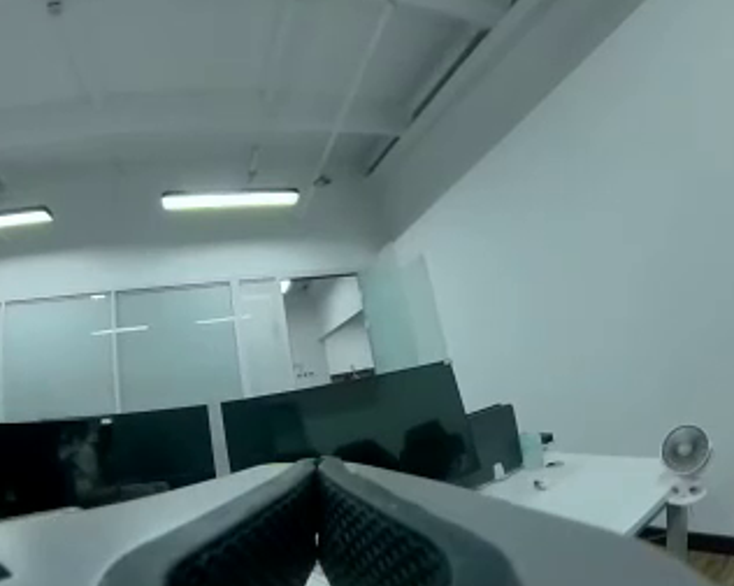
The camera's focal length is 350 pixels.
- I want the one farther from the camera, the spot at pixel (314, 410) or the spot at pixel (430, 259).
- the spot at pixel (430, 259)
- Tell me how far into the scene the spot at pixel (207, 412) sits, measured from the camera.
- about 108 cm
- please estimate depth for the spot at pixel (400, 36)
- about 244 cm
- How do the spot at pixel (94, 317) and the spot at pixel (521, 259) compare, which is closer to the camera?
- the spot at pixel (521, 259)
